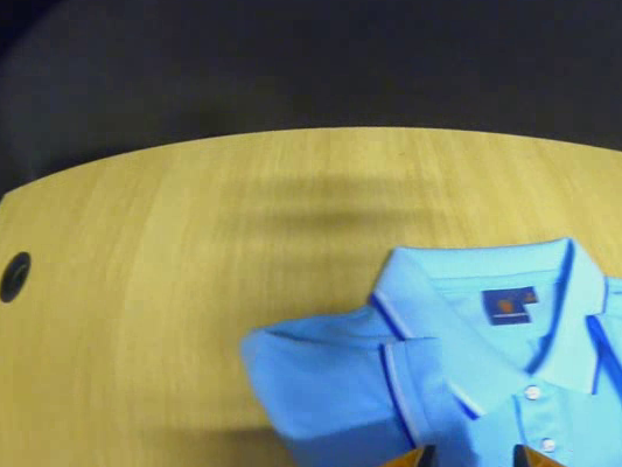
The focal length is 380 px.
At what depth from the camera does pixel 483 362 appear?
184mm

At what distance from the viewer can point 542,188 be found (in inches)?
11.24

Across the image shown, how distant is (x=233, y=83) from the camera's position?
297mm

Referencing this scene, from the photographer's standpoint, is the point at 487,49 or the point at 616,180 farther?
the point at 616,180

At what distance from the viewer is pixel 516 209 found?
271mm

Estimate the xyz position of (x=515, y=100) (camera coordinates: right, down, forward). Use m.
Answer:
(0.167, -0.146, 0.286)

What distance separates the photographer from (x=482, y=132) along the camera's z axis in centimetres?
33.8

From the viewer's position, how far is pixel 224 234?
0.924ft

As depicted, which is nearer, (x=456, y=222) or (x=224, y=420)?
(x=224, y=420)

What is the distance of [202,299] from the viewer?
246mm

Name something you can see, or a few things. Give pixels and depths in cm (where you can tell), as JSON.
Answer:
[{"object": "wooden table", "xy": [141, 256]}, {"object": "light blue polo shirt", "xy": [539, 385], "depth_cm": 16.8}]

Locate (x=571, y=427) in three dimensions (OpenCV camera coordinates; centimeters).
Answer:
(14.2, 12.8, 14.8)

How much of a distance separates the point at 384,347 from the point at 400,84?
237 millimetres

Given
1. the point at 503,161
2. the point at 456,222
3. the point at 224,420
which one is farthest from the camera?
the point at 503,161

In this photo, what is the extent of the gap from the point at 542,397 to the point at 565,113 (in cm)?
30.1

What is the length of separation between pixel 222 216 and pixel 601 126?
37.5cm

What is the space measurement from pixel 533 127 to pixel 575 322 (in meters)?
0.24

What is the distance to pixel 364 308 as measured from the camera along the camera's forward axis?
22.2 centimetres
